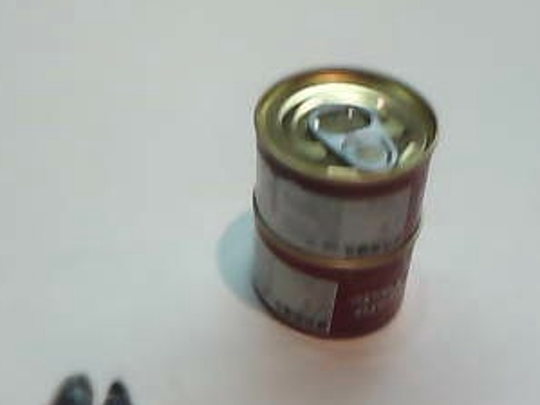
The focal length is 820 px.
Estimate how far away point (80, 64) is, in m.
0.400
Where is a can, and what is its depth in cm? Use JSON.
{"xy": [347, 136], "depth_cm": 23.8}
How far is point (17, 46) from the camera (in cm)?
41.4
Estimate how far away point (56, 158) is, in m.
0.344
